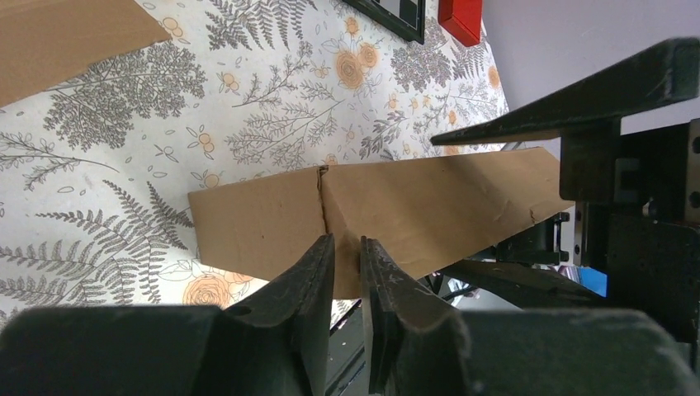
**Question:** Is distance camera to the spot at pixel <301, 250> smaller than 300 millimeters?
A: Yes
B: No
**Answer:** A

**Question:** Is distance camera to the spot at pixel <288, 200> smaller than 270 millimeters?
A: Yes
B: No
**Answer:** A

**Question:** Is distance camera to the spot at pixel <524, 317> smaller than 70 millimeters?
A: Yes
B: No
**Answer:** A

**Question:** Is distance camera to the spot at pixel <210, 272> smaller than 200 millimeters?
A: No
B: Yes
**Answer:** A

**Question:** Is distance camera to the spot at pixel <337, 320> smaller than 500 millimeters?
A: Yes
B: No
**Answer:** A

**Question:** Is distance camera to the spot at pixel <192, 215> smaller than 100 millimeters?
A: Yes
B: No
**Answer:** B

